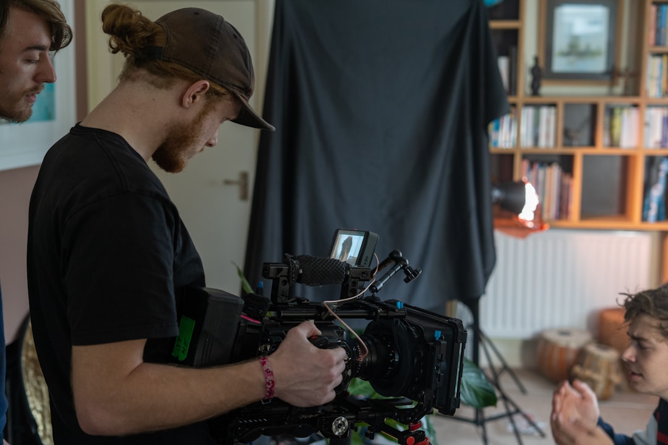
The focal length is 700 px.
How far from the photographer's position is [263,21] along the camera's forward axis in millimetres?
3166

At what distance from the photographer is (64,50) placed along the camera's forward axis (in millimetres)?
2244

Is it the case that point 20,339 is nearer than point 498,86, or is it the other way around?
point 20,339

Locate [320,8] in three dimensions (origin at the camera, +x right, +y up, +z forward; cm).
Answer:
(-5, 73, 238)

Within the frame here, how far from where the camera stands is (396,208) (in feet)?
8.14

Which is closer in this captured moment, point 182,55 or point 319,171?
point 182,55

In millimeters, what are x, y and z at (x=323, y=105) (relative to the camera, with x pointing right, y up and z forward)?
(-37, 404, 2406)

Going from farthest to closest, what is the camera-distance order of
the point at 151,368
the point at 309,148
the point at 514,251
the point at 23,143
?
the point at 514,251 > the point at 309,148 > the point at 23,143 > the point at 151,368

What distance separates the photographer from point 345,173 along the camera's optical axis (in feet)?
8.01

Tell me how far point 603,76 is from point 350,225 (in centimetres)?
218

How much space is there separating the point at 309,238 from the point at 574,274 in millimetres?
2083

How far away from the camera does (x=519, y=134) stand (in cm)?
377

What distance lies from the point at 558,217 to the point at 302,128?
2.06m

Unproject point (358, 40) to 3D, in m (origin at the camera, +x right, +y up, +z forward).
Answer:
(0.08, 0.63, 2.40)

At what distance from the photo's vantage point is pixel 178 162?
3.36 feet

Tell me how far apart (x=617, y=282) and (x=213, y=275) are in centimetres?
223

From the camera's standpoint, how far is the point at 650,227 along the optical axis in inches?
150

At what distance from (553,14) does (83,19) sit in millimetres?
2529

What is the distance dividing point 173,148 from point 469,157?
166cm

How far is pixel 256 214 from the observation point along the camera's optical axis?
2.39m

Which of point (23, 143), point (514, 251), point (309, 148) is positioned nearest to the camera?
point (23, 143)

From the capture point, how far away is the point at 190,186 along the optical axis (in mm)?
3361

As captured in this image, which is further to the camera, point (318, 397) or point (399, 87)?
point (399, 87)
